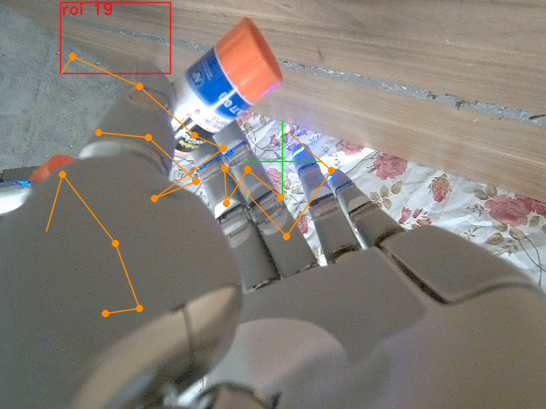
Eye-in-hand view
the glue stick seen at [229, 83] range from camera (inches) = 4.3
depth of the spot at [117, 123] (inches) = 3.4
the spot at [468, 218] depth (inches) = 16.0
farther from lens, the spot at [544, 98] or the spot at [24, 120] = spot at [24, 120]
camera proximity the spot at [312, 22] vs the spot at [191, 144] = spot at [191, 144]
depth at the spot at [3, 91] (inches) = 25.1
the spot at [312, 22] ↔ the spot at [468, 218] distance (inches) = 15.6
